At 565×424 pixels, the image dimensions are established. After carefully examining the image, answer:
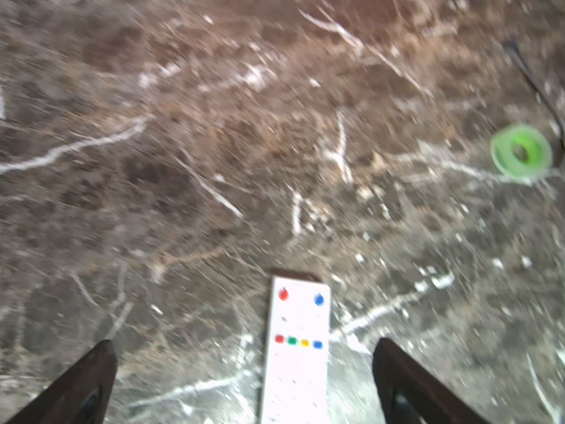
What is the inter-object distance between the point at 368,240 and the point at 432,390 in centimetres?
19.4

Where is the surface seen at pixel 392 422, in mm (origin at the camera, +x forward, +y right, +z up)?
(94, 34, -64)

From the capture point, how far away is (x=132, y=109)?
0.808 ft

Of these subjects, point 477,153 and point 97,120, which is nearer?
point 97,120

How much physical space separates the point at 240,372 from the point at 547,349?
0.908 feet

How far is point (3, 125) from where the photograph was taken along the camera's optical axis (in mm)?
219

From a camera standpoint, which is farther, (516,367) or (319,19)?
(319,19)

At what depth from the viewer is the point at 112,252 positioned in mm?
221

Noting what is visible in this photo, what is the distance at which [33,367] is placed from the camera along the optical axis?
7.65 inches

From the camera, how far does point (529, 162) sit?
309mm

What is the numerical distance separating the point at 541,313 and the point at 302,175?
24.9 centimetres

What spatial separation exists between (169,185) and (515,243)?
0.342m

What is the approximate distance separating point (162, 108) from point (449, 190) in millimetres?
302

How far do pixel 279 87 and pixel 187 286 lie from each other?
0.212m

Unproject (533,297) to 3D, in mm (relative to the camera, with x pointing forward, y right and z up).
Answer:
(287, 229, -73)

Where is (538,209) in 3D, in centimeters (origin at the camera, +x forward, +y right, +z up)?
(30.5, 25.1, 0.3)

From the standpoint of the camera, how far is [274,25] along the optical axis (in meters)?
0.292

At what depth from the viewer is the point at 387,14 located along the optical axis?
32.0cm

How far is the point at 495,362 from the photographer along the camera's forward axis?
26.9 centimetres

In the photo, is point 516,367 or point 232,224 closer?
point 232,224

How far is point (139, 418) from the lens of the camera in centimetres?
20.5
